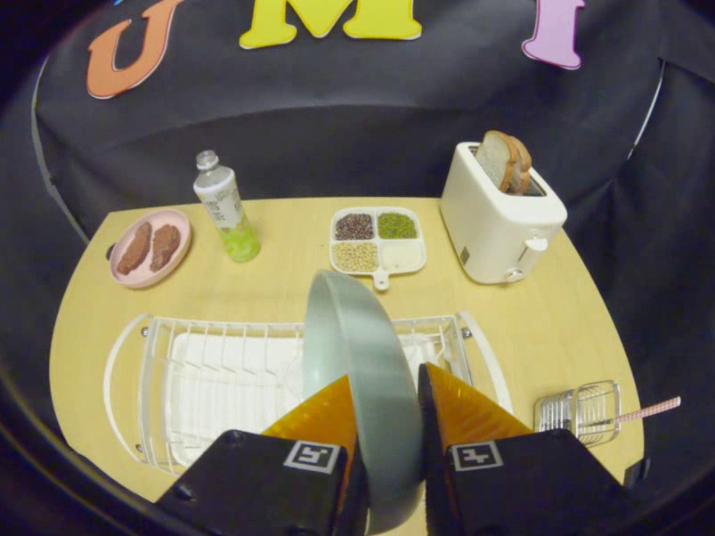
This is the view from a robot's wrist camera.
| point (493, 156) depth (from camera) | 0.385 metres. |
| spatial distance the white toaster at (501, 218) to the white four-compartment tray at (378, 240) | 0.228 metres. |
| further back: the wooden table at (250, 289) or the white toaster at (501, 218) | The wooden table. |
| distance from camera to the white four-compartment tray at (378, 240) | 0.511 metres. |
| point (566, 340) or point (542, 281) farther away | Point (542, 281). |
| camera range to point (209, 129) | 0.511 metres. |
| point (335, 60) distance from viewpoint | 0.419 metres. |
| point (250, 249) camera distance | 0.484 metres. |
